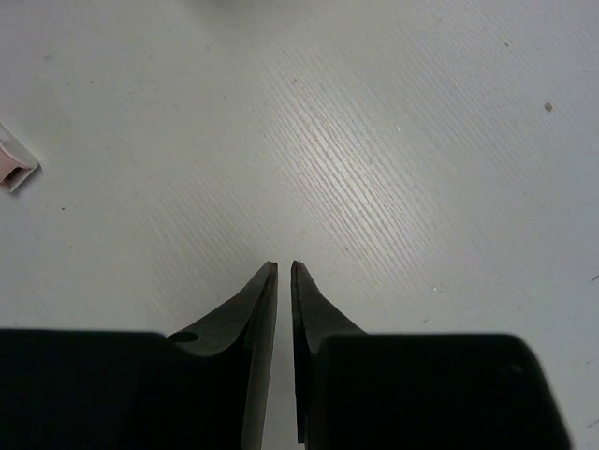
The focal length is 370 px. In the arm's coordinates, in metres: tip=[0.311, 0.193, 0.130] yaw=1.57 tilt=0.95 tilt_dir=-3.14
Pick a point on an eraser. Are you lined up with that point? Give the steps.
Eraser: at (13, 169)
Going straight down, the gripper lands at: (293, 264)
Error right in the picture ≈ -0.194 m
Error up in the picture ≈ 0.065 m
Picture right, in the arm's axes = (cos(yaw), sin(yaw)) = (cos(1.57), sin(1.57)) = (0.001, 1.000)
Picture up, in the arm's axes = (-sin(yaw), cos(yaw)) = (-1.000, 0.001)
Move = error right × picture right + error up × picture up = -0.194 × (0.001, 1.000) + 0.065 × (-1.000, 0.001) = (-0.065, -0.194) m
Goal = tip + move = (0.311, 0.193) + (-0.065, -0.194) = (0.246, -0.001) m
Length of the move = √((-0.065)² + (-0.194)²) = 0.205 m
Lined up (within 0.02 m)? 0.205 ≥ 0.02, so no
